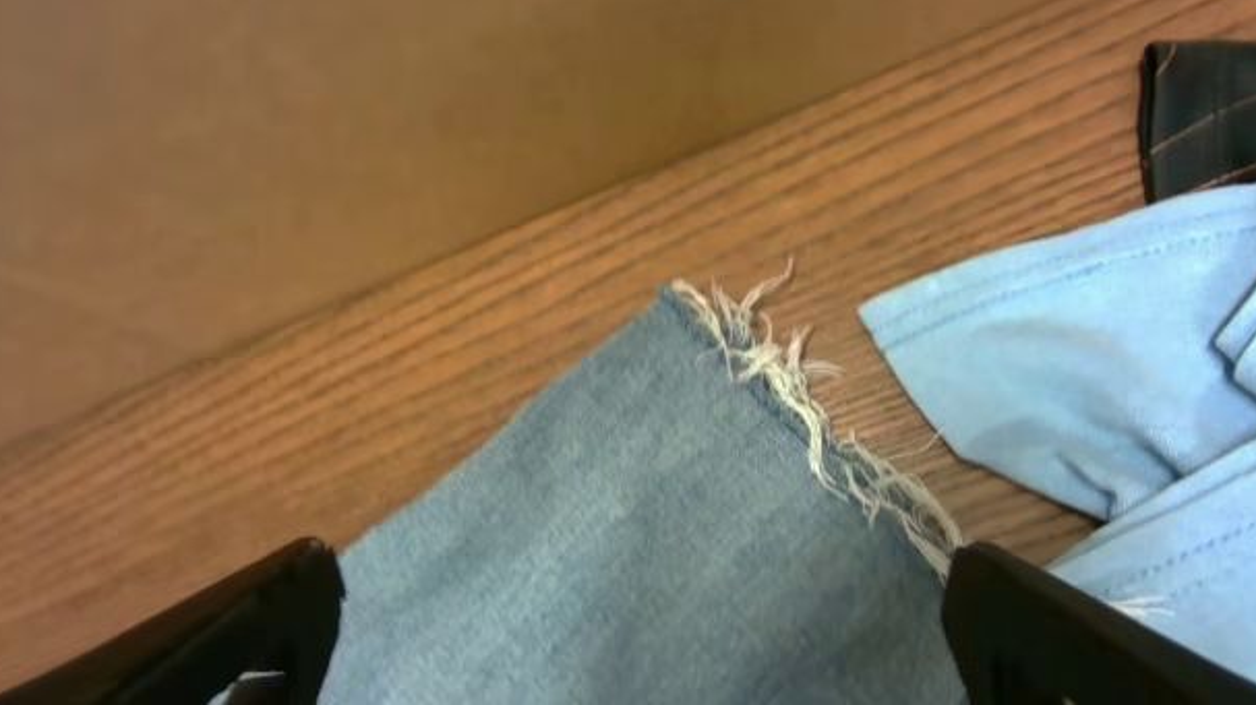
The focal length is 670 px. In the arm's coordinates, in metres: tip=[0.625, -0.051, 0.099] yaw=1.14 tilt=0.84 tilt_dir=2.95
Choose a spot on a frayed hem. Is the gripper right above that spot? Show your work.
Frayed hem: pixel (857, 474)
Going straight down, the gripper lands at: (738, 588)
Offset right in the image ≈ 0.035 m
Offset up in the image ≈ 0.030 m
Image right, in the arm's axes = (cos(yaw), sin(yaw)) = (cos(1.14), sin(1.14)) = (0.418, 0.909)
Image up, in the arm's axes = (-sin(yaw), cos(yaw)) = (-0.909, 0.418)
Move = offset right * image right + offset up * image up = 0.035 * (0.418, 0.909) + 0.030 * (-0.909, 0.418) = (-0.013, 0.044) m
Goal = tip + move = (0.625, -0.051) + (-0.013, 0.044) = (0.612, -0.007) m
Distance to move = sqrt((-0.013)^2 + 0.044^2) = 0.046 m
Lined up (within 0.02 m)? 0.046 >= 0.02, so no
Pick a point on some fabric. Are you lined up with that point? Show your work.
Fabric: pixel (1223, 87)
Going straight down, the gripper lands at: (738, 588)
Offset right in the image ≈ 0.147 m
Offset up in the image ≈ 0.135 m
Image right, in the arm's axes = (cos(yaw), sin(yaw)) = (cos(1.14), sin(1.14)) = (0.418, 0.909)
Image up, in the arm's axes = (-sin(yaw), cos(yaw)) = (-0.909, 0.418)
Move = offset right * image right + offset up * image up = 0.147 * (0.418, 0.909) + 0.135 * (-0.909, 0.418) = (-0.061, 0.190) m
Goal = tip + move = (0.625, -0.051) + (-0.061, 0.190) = (0.564, 0.139) m
Distance to move = sqrt((-0.061)^2 + 0.190^2) = 0.200 m
Lined up (within 0.02 m)? 0.200 >= 0.02, so no
